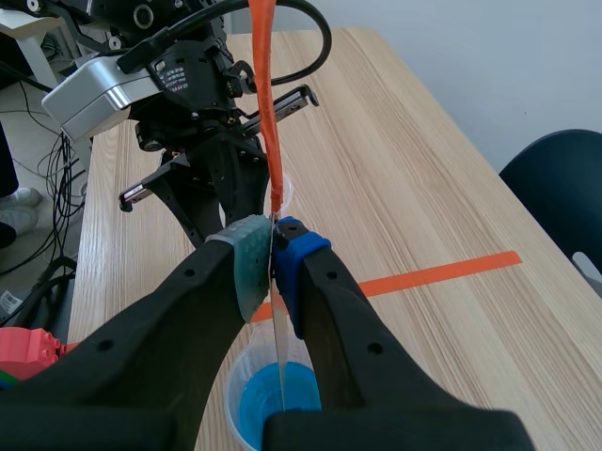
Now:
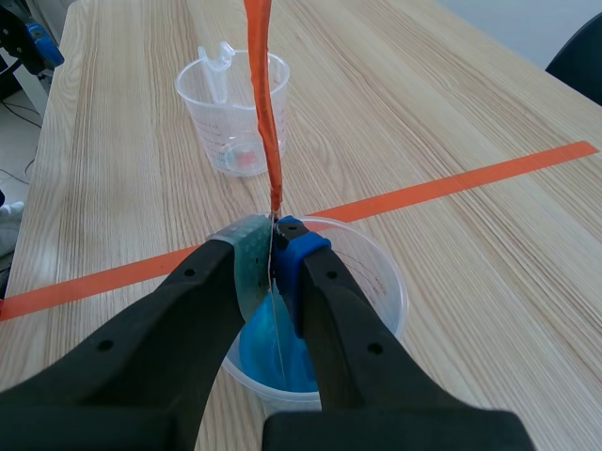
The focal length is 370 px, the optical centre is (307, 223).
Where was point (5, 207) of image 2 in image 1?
[15, 192]
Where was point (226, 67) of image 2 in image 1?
hidden
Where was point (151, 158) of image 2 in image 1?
[177, 229]
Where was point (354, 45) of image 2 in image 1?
[349, 129]
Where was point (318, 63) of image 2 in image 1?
[318, 146]
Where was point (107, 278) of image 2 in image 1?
hidden
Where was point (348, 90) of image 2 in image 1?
[339, 178]
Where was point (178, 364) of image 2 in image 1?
on the gripper
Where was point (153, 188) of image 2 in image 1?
[179, 259]
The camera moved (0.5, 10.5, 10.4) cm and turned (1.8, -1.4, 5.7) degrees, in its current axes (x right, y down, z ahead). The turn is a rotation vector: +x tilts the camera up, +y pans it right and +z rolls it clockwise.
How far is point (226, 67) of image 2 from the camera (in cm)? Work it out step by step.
Match in image 1: hidden, so can't triangulate
Depth by eye ~ 33.8 cm
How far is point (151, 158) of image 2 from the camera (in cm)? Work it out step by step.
Match in image 1: (177, 229)
Lens distortion: small
Without the rotation = (177, 229) rotated by (-1.8, 1.4, -5.7) degrees = (189, 253)
Parallax in y = 253 - 158 = 95 px
Pixels from centre = 253 - 223 = 30 px
Depth = (focal length * move down - pixels from centre * move ahead) / parallax = (370 * 10.5 - 30 * 10.4) / 95 = (3885 - 312) / 95 = 3573 / 95 = 37.6 cm
